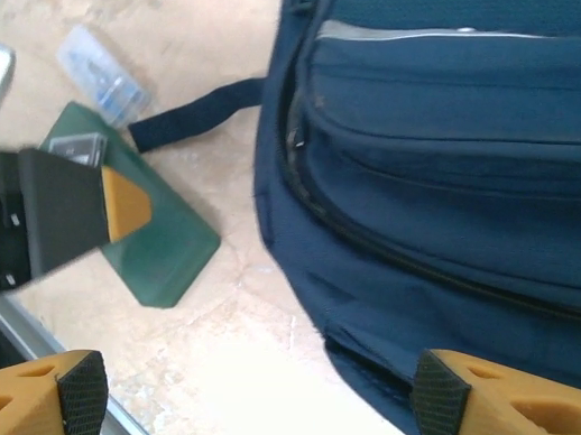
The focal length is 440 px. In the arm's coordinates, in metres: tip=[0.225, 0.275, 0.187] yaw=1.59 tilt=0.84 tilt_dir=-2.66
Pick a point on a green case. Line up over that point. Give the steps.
Green case: at (163, 256)
Going straight down, the gripper lands at: (371, 352)
Gap right in the picture ≈ -0.151 m
Gap up in the picture ≈ 0.058 m
Picture right, in the arm's axes = (cos(yaw), sin(yaw)) = (cos(1.59), sin(1.59)) = (-0.019, 1.000)
Picture up, in the arm's axes = (-sin(yaw), cos(yaw)) = (-1.000, -0.019)
Move = gap right × picture right + gap up × picture up = -0.151 × (-0.019, 1.000) + 0.058 × (-1.000, -0.019) = (-0.055, -0.152) m
Target = tip + move = (0.225, 0.275) + (-0.055, -0.152) = (0.170, 0.123) m
Length of the move = √((-0.055)² + (-0.152)²) = 0.162 m
Lined up to begin with (within 0.02 m)? 0.162 ≥ 0.02, so no
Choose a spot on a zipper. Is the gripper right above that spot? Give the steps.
Zipper: at (293, 130)
Going straight down, the gripper lands at: (371, 352)
Gap right in the picture ≈ -0.025 m
Gap up in the picture ≈ 0.096 m
Picture right, in the arm's axes = (cos(yaw), sin(yaw)) = (cos(1.59), sin(1.59)) = (-0.019, 1.000)
Picture up, in the arm's axes = (-sin(yaw), cos(yaw)) = (-1.000, -0.019)
Move = gap right × picture right + gap up × picture up = -0.025 × (-0.019, 1.000) + 0.096 × (-1.000, -0.019) = (-0.096, -0.027) m
Target = tip + move = (0.225, 0.275) + (-0.096, -0.027) = (0.129, 0.248) m
Length of the move = √((-0.096)² + (-0.027)²) = 0.100 m
Lined up (within 0.02 m)? 0.100 ≥ 0.02, so no
